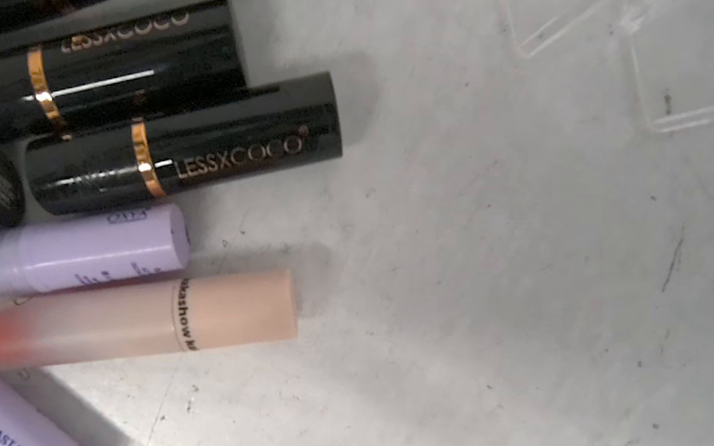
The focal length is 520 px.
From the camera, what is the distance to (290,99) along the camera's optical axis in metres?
0.132

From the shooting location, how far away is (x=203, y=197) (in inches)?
5.88

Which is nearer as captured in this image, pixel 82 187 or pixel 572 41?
pixel 82 187

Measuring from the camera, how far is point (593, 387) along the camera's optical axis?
0.156m

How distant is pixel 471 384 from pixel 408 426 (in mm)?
22

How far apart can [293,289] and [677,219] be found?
10.8 cm

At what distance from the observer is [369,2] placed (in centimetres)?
15.0

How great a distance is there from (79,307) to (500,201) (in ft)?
0.393

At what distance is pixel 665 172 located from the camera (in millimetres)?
155

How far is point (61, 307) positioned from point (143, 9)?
7.9 cm

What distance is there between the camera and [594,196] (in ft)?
0.507

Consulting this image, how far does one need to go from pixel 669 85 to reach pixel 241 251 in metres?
0.122

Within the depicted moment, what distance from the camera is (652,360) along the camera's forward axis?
157 mm

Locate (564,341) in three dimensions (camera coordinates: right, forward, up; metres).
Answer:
(0.059, 0.155, -0.033)

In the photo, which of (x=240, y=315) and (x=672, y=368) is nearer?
(x=240, y=315)

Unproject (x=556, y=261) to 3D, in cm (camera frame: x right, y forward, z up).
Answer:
(5.5, 15.4, -1.2)

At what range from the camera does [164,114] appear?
0.134 m

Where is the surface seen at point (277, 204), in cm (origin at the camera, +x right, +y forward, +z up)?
(-2.3, 15.0, 0.4)

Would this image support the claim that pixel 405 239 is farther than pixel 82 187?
Yes

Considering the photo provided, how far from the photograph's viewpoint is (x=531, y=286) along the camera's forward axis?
0.154m
